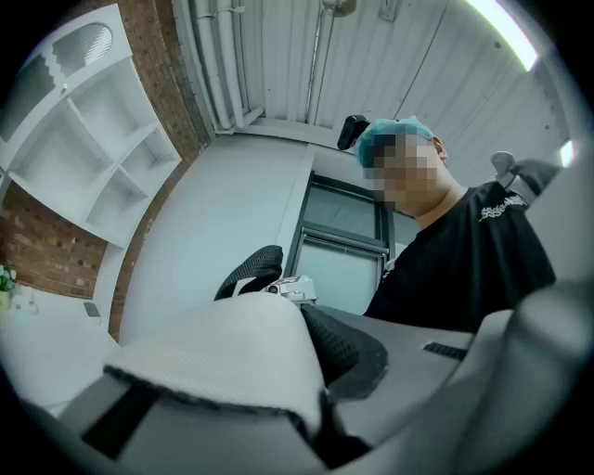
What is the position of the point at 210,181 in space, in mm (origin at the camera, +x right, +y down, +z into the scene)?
(-745, -473, 1046)

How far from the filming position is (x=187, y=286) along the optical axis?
0.723 m

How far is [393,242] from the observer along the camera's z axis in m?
1.259

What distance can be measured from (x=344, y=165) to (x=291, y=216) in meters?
0.938

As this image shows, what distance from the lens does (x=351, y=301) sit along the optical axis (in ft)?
3.527

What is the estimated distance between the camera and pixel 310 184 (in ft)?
5.133

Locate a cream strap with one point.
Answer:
(224, 357)

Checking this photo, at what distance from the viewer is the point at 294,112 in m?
1.202

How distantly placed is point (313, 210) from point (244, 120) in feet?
3.711

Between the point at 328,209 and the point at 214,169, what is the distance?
122.3cm

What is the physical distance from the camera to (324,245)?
1.250 m

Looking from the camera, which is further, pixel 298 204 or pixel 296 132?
pixel 296 132

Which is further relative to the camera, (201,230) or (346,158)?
(346,158)

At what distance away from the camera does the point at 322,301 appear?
1.058 metres

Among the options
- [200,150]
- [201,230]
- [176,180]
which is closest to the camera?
[201,230]

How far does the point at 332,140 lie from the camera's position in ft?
4.022

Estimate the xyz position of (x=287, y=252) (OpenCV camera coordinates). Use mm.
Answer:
(-62, 103, 868)

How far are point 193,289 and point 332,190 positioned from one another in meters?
1.684
